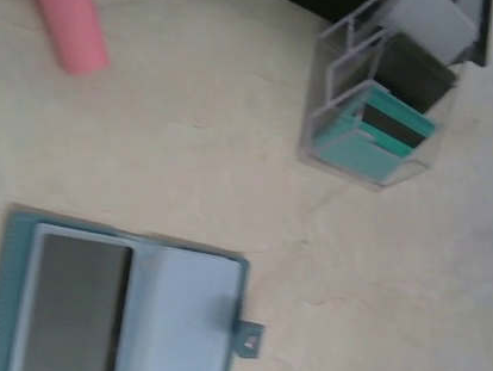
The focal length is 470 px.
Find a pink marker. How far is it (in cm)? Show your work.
Pixel: (67, 19)
Edges: (44, 23), (94, 6)
Apparent span = √((94 - 44)² + (23 - 6)²) = 53 px
True span ≈ 2.6 cm
Distance = focal length × true span / apparent span = 470 × 2.6 / 53 = 23.1 cm
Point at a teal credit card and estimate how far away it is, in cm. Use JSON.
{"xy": [370, 130], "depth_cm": 33.5}
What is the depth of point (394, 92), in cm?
33.4
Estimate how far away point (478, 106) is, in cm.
50.0
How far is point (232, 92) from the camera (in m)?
0.305
